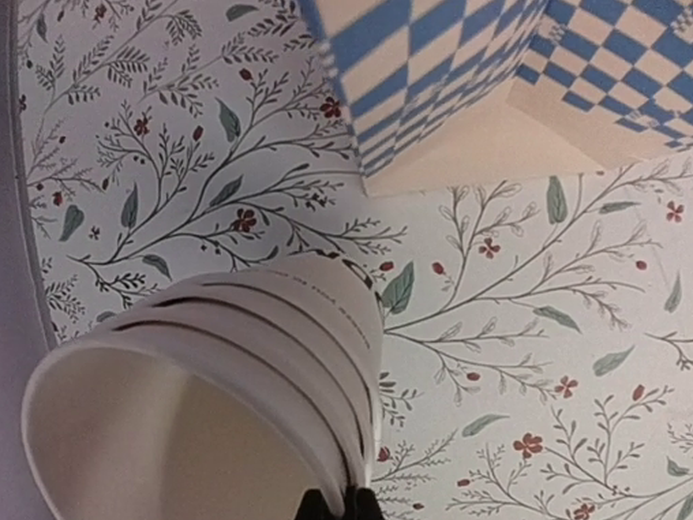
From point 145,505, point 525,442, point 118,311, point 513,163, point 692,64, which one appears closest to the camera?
point 692,64

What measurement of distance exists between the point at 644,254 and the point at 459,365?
5.45 inches

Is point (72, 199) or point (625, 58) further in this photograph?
point (72, 199)

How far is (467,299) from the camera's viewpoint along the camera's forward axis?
10.76 inches

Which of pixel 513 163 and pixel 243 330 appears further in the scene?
pixel 513 163

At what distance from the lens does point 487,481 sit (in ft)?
0.919

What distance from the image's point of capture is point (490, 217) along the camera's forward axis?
0.875 feet

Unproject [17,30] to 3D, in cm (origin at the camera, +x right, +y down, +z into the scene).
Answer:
(-30.9, -21.9, 32.6)

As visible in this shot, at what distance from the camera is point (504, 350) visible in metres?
0.272

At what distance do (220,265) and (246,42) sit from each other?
150 millimetres

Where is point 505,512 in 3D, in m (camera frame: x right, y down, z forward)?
(0.112, 0.176, 0.280)

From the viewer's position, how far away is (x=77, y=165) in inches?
12.29

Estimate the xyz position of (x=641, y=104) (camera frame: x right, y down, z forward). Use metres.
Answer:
(0.100, -0.053, 0.131)

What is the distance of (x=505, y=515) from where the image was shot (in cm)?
28.0

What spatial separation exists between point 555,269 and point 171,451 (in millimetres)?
230

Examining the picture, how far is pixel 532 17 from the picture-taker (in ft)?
0.361

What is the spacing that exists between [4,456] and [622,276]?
19.29 inches

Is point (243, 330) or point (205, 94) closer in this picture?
point (243, 330)

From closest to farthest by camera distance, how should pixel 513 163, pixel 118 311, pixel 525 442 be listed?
1. pixel 513 163
2. pixel 525 442
3. pixel 118 311

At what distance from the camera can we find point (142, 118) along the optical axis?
0.299 m

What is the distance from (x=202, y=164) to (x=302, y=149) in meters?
0.069

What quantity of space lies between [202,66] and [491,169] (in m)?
0.200

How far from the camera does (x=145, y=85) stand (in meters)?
0.297
